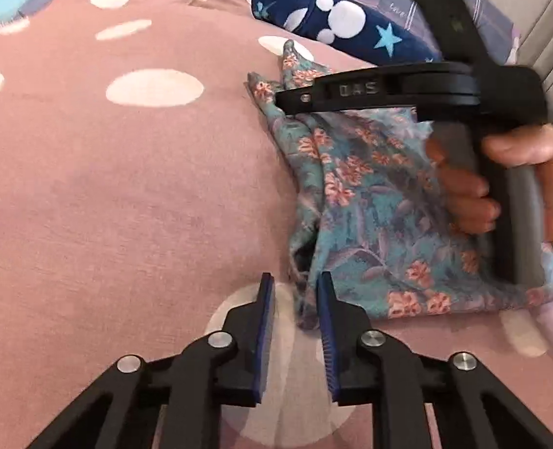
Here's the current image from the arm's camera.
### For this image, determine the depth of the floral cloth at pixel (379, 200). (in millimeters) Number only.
160

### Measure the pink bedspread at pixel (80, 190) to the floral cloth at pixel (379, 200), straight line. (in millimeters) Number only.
152

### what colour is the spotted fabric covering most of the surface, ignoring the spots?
It's a dusty pink.

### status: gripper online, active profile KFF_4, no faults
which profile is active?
KFF_4

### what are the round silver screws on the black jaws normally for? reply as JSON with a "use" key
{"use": "fastening parts together"}

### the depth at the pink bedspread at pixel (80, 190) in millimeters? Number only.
114

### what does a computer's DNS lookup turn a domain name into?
an IP address

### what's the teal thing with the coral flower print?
It's a piece of floral cloth.

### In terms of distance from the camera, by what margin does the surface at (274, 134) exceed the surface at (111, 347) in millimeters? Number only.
94

